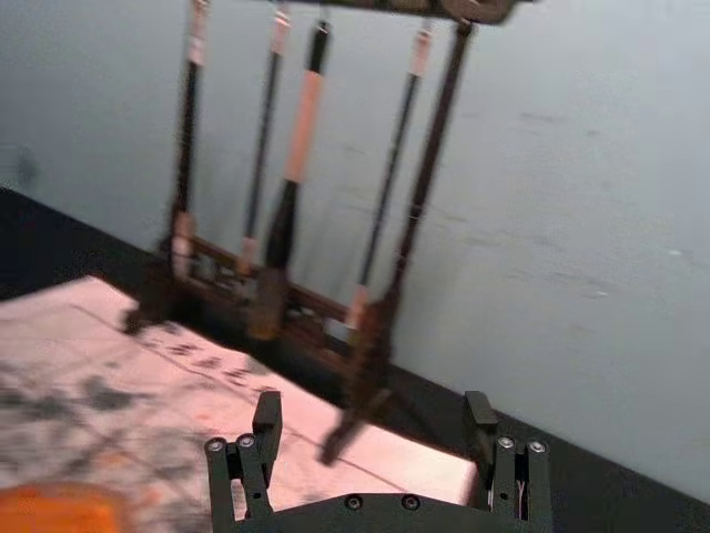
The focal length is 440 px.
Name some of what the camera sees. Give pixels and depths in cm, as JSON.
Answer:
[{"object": "orange dish", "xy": [61, 512], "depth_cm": 24.9}]

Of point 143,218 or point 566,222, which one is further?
point 143,218

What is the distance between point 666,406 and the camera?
382 mm

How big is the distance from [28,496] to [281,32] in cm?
35.2

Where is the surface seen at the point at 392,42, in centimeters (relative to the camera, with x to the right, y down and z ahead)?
(4.0, -22.2, 43.2)

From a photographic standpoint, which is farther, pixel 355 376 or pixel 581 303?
pixel 581 303

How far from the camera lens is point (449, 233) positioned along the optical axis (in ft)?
1.43

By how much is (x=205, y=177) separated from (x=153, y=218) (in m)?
0.12

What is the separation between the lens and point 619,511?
35.1 cm

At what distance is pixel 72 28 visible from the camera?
0.63 metres

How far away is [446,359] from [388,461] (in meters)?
0.14

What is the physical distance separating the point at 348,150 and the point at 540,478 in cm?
39.8

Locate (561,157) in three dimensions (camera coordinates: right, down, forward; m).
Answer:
(0.184, -0.096, 0.381)

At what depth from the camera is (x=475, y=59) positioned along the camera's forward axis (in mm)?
397

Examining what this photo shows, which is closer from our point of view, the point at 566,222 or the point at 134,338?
the point at 566,222

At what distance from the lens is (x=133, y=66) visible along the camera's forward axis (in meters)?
0.59

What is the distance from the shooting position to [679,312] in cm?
36.5

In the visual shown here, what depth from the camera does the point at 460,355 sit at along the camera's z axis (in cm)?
45.5
